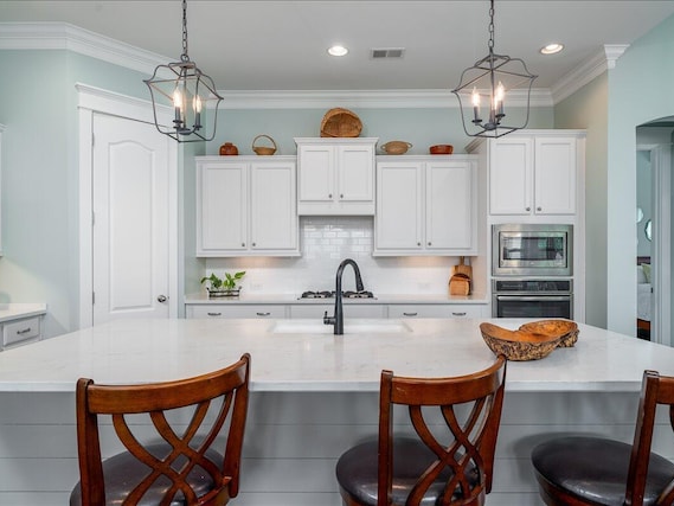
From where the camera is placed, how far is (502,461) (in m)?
1.61

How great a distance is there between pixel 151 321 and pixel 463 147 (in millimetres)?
3350

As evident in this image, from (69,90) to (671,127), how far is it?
5.20 metres

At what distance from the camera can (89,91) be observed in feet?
10.6

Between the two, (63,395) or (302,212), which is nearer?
(63,395)

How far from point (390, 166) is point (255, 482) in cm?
305

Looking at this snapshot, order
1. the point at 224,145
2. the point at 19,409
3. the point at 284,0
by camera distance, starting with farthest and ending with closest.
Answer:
the point at 224,145 > the point at 284,0 > the point at 19,409

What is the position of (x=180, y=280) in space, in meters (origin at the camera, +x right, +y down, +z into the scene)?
(-1.38, 0.24, 3.79)

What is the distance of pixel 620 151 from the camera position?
3.34 m

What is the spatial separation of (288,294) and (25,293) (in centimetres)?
214

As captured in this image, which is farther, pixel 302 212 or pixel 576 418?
pixel 302 212

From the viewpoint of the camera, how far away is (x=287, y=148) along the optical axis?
4.35 meters

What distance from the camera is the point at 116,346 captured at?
1775 mm

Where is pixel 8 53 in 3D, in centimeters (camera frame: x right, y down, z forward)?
(-237, -144, 310)

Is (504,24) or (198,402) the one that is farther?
(504,24)

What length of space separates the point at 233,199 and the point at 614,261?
3304 mm

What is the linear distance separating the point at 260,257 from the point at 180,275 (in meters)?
0.84

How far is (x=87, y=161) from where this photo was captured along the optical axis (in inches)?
128

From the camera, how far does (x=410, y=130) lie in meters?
4.33

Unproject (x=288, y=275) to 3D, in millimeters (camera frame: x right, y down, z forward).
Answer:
(-496, 231, 4379)

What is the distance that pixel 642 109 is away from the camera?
3313 millimetres

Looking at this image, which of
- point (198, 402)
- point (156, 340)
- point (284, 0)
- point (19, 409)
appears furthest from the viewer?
point (284, 0)

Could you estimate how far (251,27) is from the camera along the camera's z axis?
306cm
